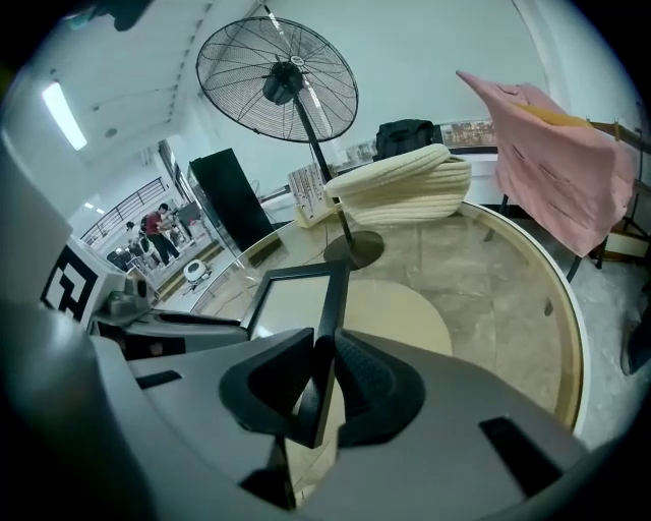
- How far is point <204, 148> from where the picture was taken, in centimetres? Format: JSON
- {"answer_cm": 185.2}
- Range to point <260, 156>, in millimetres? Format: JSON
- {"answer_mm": 1744}
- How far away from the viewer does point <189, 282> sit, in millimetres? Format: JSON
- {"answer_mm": 1641}
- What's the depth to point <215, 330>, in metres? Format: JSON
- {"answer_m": 0.109}
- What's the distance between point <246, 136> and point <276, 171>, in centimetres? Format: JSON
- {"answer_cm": 66.1}
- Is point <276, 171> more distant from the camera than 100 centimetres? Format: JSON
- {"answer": true}
